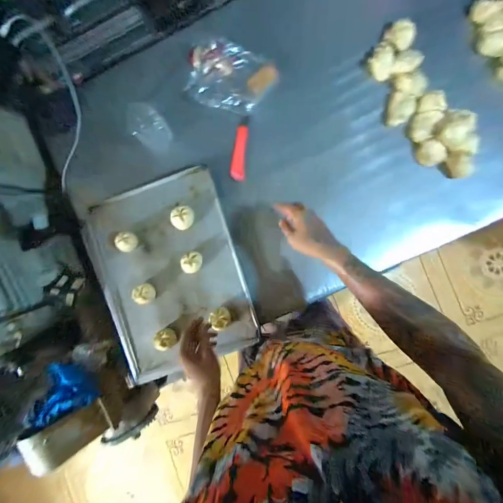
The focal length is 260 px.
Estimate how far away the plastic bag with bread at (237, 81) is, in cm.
66.7
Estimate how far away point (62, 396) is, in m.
0.606
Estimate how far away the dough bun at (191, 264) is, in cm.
64.3
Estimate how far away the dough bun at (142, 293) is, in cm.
63.8
